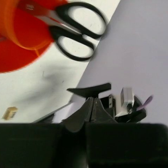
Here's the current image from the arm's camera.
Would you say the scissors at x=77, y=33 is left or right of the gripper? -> left
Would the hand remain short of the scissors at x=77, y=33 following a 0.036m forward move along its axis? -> yes
